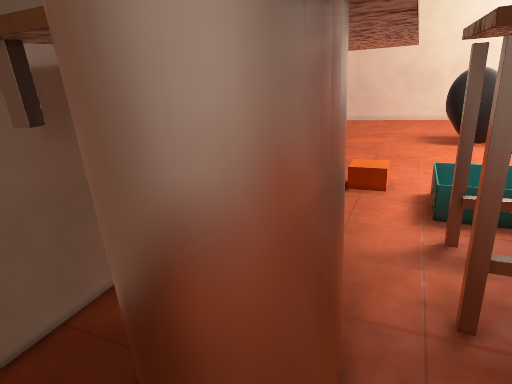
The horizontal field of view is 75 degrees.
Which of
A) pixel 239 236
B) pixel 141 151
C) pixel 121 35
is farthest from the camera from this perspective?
pixel 239 236

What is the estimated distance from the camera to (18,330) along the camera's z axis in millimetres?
953

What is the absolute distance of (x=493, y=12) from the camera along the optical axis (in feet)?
2.236

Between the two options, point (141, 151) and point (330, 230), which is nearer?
point (141, 151)

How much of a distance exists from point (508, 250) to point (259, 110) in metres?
1.323

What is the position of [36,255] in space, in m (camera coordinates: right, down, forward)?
(-0.642, 0.186, 0.982)

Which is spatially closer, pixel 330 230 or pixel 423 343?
pixel 330 230

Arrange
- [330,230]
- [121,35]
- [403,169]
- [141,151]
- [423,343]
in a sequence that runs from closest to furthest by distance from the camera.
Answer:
[121,35] → [141,151] → [330,230] → [423,343] → [403,169]

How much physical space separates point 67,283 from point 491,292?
53.52 inches

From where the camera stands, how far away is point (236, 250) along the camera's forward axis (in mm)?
507

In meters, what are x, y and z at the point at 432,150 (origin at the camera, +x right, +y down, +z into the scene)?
(1.439, -0.338, 2.736)

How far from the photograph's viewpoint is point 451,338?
0.909 meters

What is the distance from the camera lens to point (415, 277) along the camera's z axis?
1172 mm

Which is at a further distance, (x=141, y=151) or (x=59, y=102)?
(x=59, y=102)

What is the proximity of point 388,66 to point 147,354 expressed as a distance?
14.028 ft

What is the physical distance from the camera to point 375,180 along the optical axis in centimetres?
195.5

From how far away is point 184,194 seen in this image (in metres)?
0.473

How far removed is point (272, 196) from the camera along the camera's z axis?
1.625 ft

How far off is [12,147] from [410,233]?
58.09 inches

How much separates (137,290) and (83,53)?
1.236 feet

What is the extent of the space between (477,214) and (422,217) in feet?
2.776

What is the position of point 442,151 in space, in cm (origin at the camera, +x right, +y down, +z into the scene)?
(149.3, -32.4, 268.6)

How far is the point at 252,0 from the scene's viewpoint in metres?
0.404
